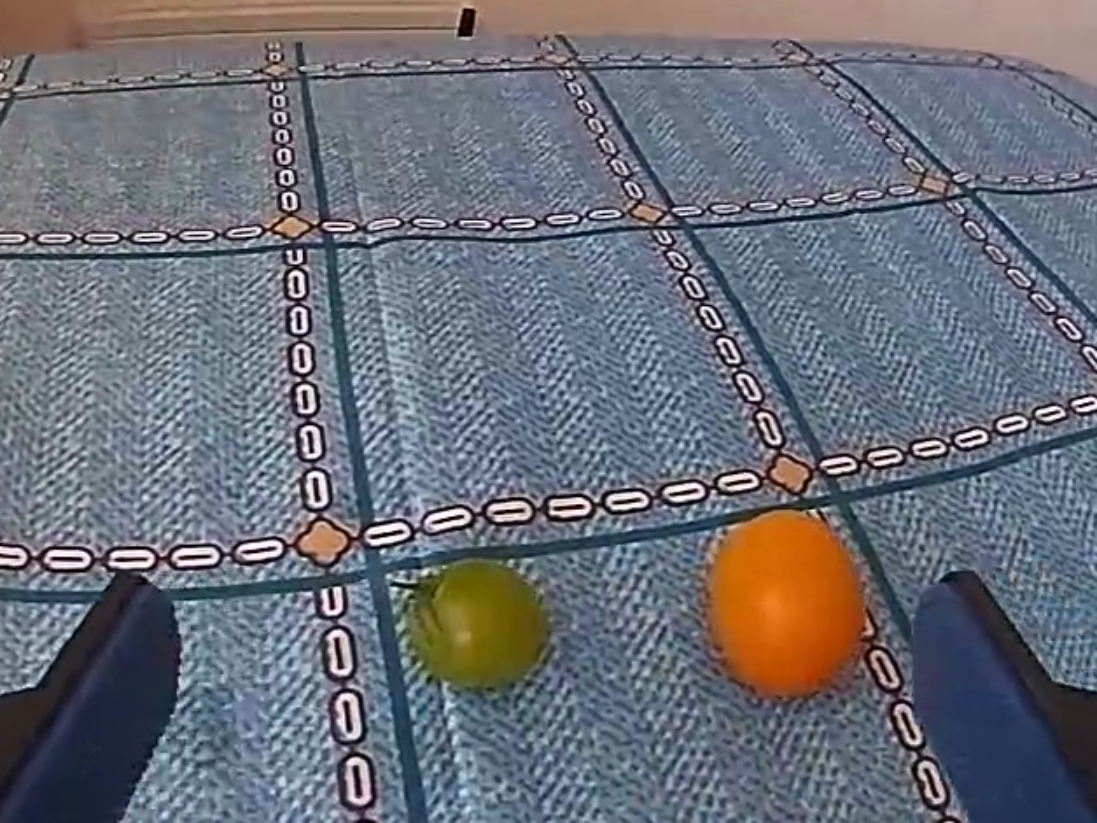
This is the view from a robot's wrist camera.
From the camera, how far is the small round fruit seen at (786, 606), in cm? ~22.3cm.
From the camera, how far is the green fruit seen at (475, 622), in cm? ~21.9cm.
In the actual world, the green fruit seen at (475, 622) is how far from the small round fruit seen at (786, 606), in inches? ~2.6in.
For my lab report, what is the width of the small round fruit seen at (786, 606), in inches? ~1.4in.
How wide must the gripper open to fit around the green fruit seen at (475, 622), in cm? ~2.9cm.
